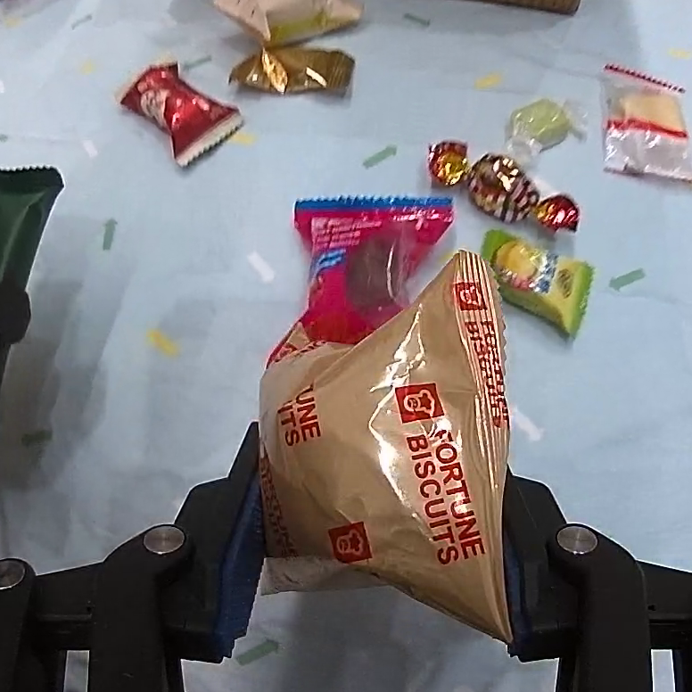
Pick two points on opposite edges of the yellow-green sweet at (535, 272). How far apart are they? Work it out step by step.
Real size ≈ 2.2 cm
Opposite edges: (522, 309), (544, 250)
Size in the image = sqrt((544 - 522)^2 + (309 - 250)^2) = 63 px
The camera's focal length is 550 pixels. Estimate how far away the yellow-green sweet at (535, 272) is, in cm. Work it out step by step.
Depth = focal length * real size / size in the image = 550 * 2.2 / 63 = 19.2 cm
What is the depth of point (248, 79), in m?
0.23
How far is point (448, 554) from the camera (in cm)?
7.0
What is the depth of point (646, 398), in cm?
17.4
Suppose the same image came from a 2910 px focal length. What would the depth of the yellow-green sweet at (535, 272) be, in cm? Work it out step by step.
Depth = focal length * real size / size in the image = 2910 * 2.2 / 63 = 101.6 cm
